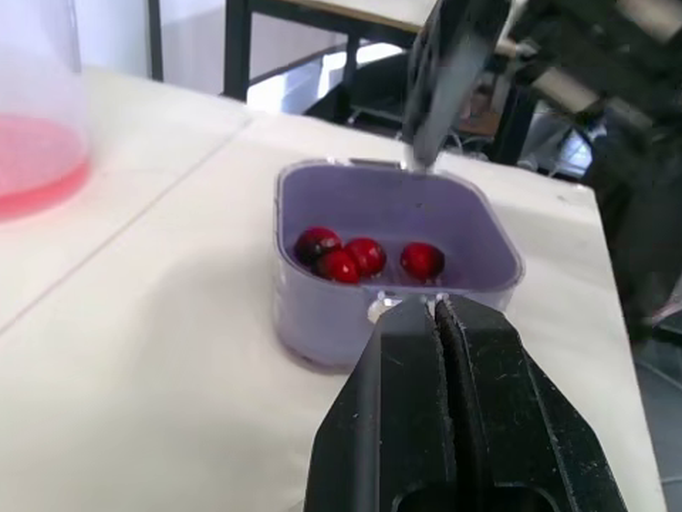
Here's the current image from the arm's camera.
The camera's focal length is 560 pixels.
I'd like to know which is nearer the camera: the point at (272, 316) or the point at (620, 30).
Answer:
The point at (620, 30), by the look of it.
Estimate, in the real 3D scene, the distance from the point at (627, 76) to the purple colander at (472, 236).
Answer:
Just about 235 mm.
Q: distance between the point at (39, 312) and the point at (620, 30)?
Answer:
The distance is about 343 mm.
How far back from the lens is the point at (83, 262)?
Answer:
Roughly 398 mm.
Length of the straight line joining the point at (453, 400) and the point at (272, 316)?
Answer:
307 mm or so.
Which is more close to camera, the point at (627, 76) or the purple colander at (472, 236)?
Answer:
The point at (627, 76), I think.
Need depth of the point at (39, 312) from the camera.
Answer:
The depth is 352 mm.
How far away does the point at (198, 337) sit from the point where this was shot?
Answer:
The camera is 345 mm from the point at (198, 337).
